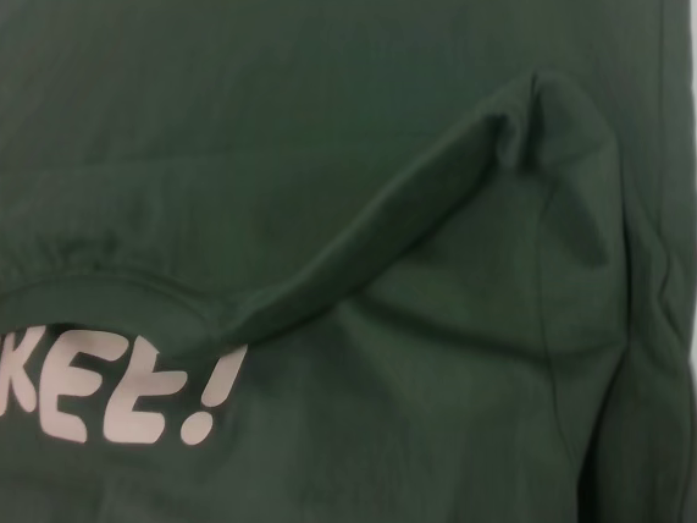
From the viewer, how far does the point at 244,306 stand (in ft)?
1.021

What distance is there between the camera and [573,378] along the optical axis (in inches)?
9.72

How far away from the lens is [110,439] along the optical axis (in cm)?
31.7

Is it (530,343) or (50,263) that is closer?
(530,343)

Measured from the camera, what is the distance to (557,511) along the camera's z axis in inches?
9.26

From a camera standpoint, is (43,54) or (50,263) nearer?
(50,263)

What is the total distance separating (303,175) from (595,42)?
130 millimetres

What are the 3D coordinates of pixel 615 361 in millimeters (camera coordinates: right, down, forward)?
(88, 33, 244)

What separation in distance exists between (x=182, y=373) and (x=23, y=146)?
0.182 metres

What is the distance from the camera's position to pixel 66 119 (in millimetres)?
404

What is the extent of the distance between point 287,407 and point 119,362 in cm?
8.9

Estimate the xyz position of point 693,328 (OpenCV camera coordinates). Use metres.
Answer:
(0.112, 0.022, 0.239)

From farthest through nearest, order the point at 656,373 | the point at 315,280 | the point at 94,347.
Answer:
the point at 94,347 → the point at 315,280 → the point at 656,373

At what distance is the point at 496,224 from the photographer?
0.895 feet

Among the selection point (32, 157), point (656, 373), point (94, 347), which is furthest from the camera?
point (32, 157)

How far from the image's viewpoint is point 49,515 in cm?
31.7

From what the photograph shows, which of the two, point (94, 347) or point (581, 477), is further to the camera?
point (94, 347)

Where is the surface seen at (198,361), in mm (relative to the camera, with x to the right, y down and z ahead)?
(-63, 42, 311)

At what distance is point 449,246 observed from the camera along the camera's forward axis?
0.280m

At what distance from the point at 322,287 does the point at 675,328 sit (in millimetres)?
127

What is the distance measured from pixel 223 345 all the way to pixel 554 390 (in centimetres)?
13.5

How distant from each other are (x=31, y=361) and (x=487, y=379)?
219 mm

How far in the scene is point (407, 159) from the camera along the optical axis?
304 mm
